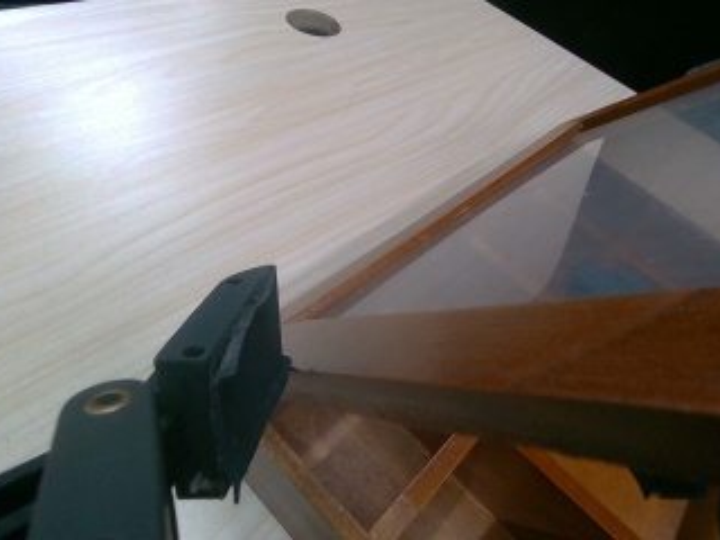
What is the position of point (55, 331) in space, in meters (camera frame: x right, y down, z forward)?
(-0.129, 0.026, 0.208)

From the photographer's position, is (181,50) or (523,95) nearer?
(181,50)

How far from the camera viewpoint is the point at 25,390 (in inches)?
7.52

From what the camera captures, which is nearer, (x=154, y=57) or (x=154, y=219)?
(x=154, y=219)

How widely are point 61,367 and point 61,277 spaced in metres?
0.05

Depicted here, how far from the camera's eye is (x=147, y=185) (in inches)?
10.65

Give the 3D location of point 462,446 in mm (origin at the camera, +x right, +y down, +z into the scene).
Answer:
(34, 58, 159)

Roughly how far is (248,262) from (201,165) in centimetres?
7.8

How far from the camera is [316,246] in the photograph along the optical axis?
27.0 centimetres

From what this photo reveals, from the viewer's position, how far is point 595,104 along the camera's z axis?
17.99 inches

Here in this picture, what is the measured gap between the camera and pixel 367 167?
0.32m

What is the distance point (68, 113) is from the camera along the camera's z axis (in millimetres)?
294

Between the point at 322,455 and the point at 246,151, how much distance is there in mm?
193

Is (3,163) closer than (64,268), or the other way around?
(64,268)

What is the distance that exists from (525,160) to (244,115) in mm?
185

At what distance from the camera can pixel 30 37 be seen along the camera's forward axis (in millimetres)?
332

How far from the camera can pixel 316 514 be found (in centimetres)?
13.7
